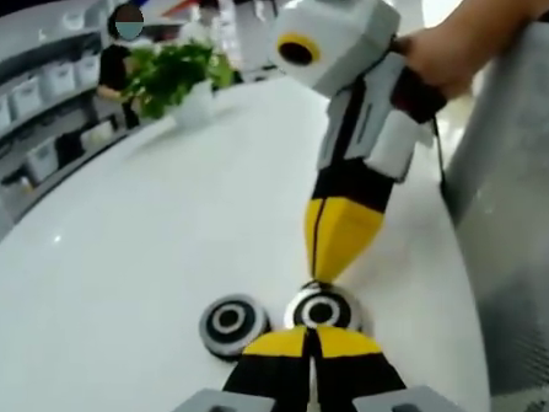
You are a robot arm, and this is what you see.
| closest between the surface at (283, 130) and the surface at (452, 321) | The surface at (452, 321) |
| viewer distance to the surface at (315, 172) | 310 mm |
| estimated depth of the surface at (435, 91) | 152 mm |
| true distance the surface at (315, 172) to the surface at (283, 130) | 208 mm |
| the surface at (129, 399) camera range | 116 mm |
